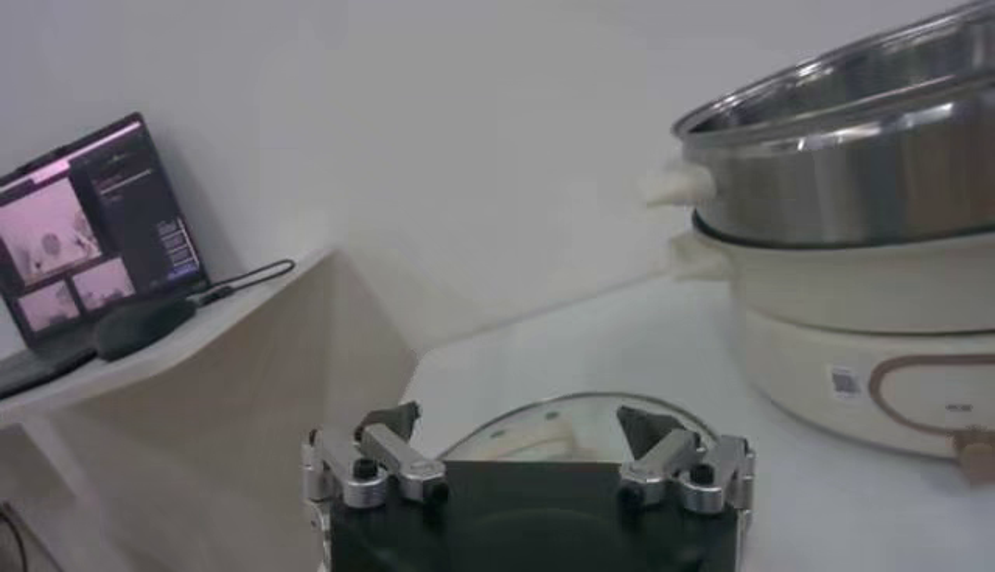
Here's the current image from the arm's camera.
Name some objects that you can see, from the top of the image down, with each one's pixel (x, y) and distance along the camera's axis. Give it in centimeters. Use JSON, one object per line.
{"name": "stainless steel steamer pot", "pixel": [888, 137], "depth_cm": 24.0}
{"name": "white electric cooker", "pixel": [843, 198], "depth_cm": 26.3}
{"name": "black laptop", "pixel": [95, 224], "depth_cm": 72.3}
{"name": "black computer mouse", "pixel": [134, 327], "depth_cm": 48.8}
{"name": "glass pot lid", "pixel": [576, 426], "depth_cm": 47.2}

